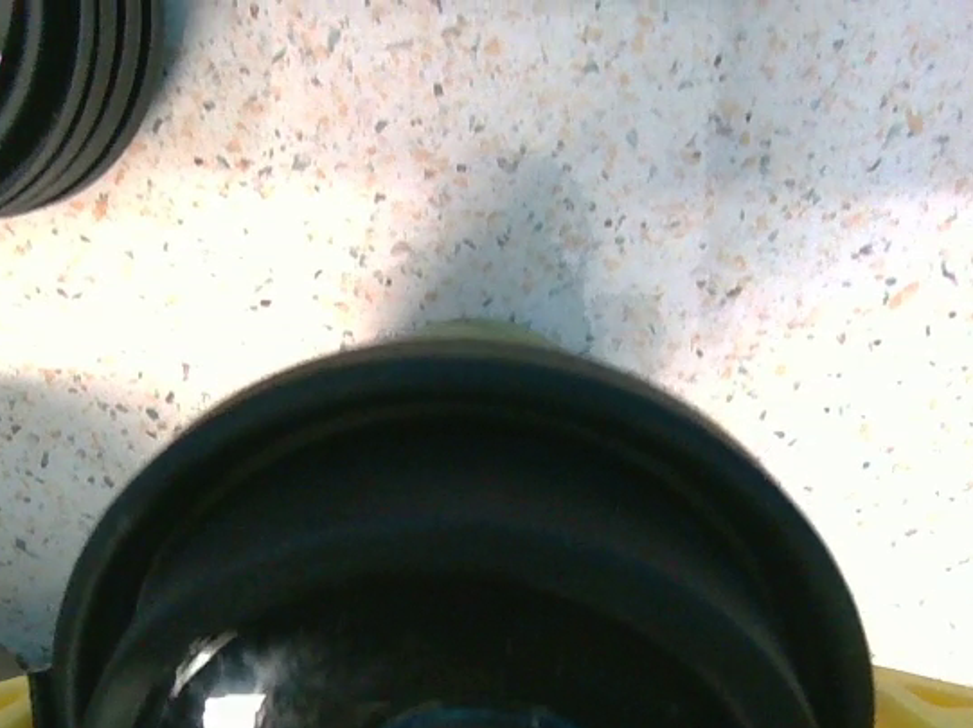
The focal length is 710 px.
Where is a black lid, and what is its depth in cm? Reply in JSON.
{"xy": [466, 648], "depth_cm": 5.9}
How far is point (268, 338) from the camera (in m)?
0.175
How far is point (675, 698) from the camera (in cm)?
6.0
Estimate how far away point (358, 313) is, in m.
0.171
